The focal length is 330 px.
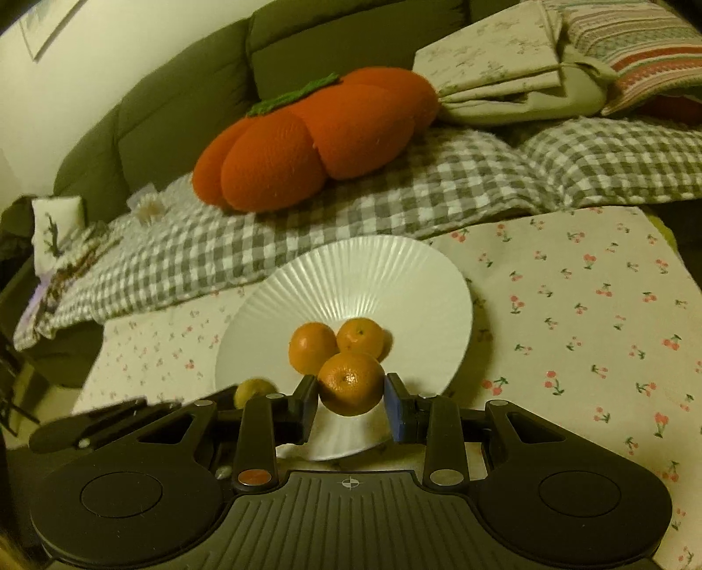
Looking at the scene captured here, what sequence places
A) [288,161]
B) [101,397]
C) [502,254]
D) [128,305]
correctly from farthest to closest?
1. [128,305]
2. [101,397]
3. [288,161]
4. [502,254]

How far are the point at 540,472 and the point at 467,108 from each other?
1.611 feet

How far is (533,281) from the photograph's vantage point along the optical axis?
0.821 ft

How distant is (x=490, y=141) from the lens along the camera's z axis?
37.4 centimetres

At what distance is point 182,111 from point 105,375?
767 millimetres

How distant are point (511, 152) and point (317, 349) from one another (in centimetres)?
34.6

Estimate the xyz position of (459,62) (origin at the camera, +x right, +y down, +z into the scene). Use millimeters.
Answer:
(176, -399, 411)

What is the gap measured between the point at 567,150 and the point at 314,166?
1.000 feet

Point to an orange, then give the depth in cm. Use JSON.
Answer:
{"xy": [351, 384], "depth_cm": 13.1}

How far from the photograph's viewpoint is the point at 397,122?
0.309 m

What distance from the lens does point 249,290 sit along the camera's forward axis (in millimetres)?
378

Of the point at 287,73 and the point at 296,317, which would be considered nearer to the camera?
the point at 296,317

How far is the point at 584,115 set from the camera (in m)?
0.319

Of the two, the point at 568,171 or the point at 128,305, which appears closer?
the point at 568,171

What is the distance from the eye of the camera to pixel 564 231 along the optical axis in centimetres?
25.5

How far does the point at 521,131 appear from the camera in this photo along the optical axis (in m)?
0.406

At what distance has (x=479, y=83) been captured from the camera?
37.2cm

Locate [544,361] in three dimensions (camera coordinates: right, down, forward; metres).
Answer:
(0.136, 0.041, 0.201)
